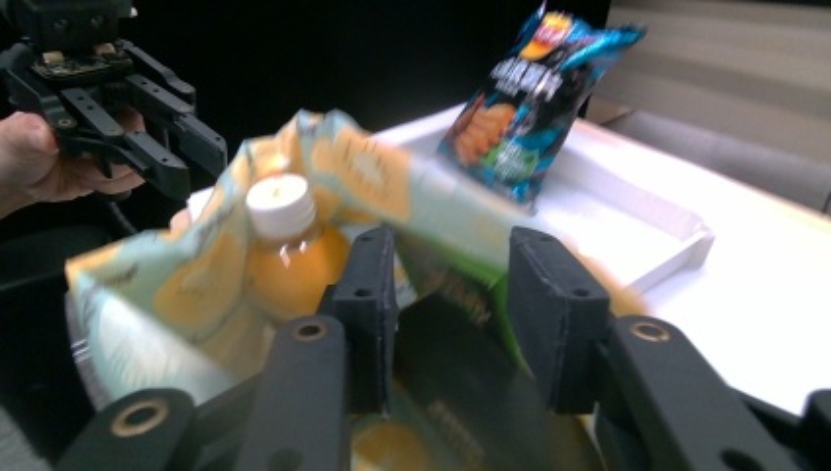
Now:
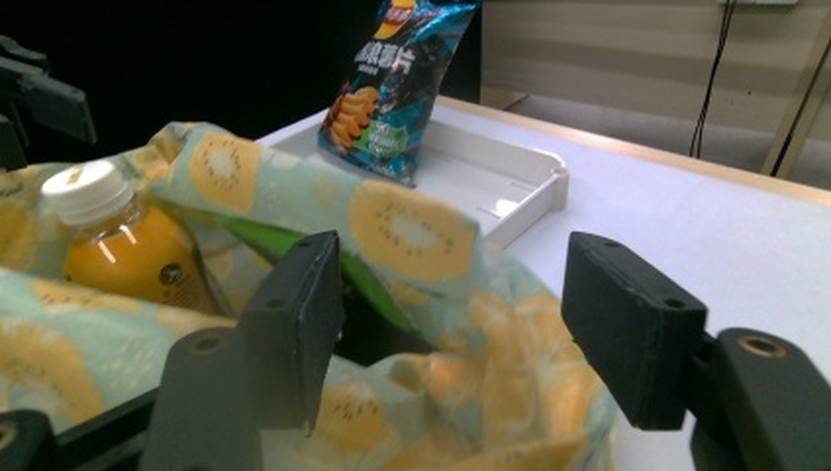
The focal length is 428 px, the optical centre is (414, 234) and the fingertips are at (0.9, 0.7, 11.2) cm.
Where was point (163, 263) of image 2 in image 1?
[329, 282]
